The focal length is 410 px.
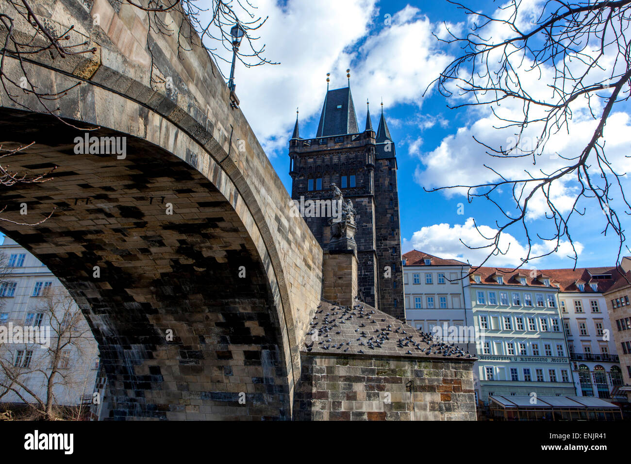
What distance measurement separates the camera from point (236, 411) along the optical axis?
986cm

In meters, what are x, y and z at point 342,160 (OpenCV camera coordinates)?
(1.88, -4.91, 27.97)

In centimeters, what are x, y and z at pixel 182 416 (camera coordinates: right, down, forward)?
(-337, 468, 1034)

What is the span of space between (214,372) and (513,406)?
16.8m

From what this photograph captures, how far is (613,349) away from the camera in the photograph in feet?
107

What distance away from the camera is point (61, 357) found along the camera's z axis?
23188 millimetres

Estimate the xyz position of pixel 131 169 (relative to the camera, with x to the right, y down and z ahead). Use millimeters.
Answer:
(-2385, -816, 5293)

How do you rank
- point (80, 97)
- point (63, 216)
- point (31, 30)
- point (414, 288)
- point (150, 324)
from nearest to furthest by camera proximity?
point (31, 30) → point (80, 97) → point (63, 216) → point (150, 324) → point (414, 288)

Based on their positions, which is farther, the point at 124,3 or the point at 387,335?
the point at 387,335

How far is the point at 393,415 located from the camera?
9.66 meters

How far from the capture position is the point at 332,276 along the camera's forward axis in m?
13.2

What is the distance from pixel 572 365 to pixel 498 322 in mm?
6410

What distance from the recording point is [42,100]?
2.83 meters

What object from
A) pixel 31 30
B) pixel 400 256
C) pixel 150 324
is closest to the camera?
pixel 31 30

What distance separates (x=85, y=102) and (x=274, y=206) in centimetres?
522

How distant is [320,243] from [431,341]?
14244 millimetres

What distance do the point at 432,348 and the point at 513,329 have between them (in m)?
25.1

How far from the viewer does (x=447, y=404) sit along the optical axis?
33.2ft

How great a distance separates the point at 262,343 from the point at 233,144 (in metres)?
4.94

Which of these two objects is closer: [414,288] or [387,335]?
[387,335]

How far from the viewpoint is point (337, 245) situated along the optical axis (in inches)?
544

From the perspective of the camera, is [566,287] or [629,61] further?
[566,287]

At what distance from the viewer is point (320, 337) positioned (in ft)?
34.8
